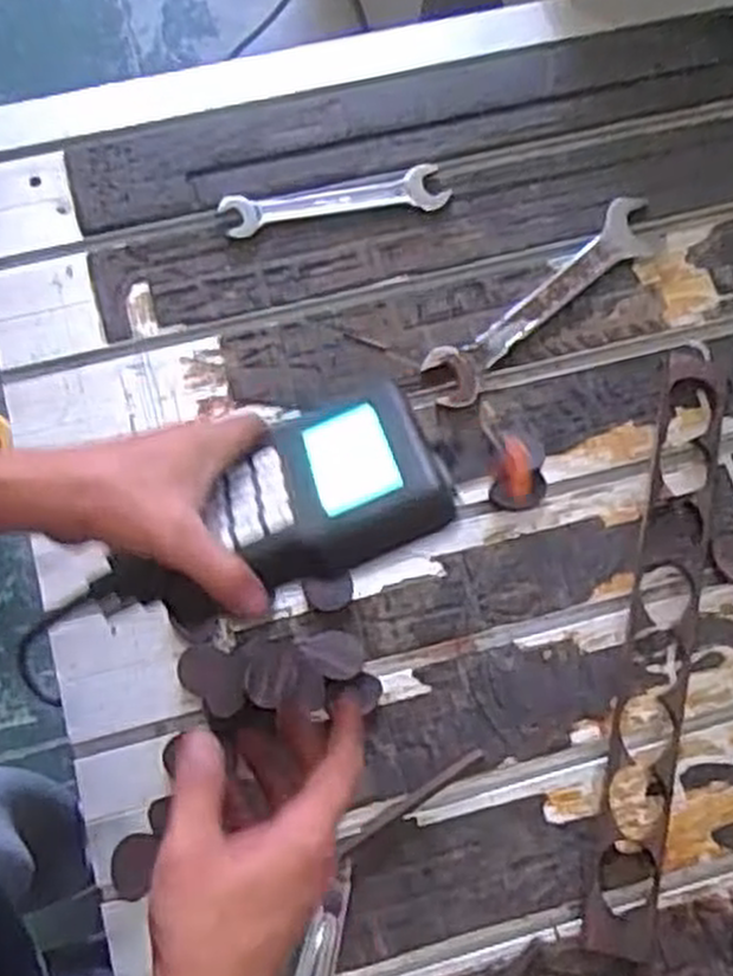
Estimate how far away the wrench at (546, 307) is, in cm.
77.2
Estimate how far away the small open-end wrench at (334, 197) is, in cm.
78.5
